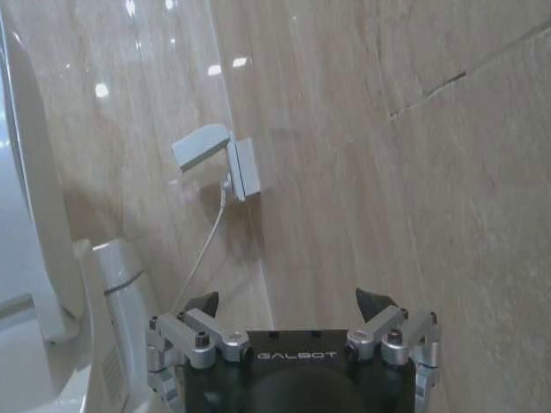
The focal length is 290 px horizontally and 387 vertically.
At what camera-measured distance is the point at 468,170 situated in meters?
0.174

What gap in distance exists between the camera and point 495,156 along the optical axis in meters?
0.158

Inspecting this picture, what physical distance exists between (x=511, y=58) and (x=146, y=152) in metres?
0.666

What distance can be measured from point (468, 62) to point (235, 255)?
0.587 m

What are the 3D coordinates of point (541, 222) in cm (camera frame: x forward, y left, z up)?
(14.2, -13.3, -0.6)

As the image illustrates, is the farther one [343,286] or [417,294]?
[343,286]

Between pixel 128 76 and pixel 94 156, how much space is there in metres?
0.161

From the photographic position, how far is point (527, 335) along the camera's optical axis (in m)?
0.156

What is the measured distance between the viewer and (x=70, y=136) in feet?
2.020

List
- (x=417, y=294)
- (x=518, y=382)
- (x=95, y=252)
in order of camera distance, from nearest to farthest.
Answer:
1. (x=518, y=382)
2. (x=417, y=294)
3. (x=95, y=252)

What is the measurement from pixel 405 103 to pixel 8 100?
1.211 feet

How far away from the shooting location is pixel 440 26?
175mm

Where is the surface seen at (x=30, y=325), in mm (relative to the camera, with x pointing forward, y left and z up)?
(281, 242, -89)

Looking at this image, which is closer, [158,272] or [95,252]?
[95,252]

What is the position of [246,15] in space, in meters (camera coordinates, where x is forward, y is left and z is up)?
(0.504, 0.052, 0.249)

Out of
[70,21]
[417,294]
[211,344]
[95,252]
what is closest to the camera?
[211,344]

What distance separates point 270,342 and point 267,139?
1.314ft

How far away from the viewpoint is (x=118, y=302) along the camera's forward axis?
0.450 meters

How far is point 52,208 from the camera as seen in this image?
0.311 meters

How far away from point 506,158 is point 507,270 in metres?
0.048

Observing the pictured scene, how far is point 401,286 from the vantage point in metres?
0.247

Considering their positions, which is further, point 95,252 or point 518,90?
point 95,252

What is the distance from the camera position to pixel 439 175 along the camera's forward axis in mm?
194
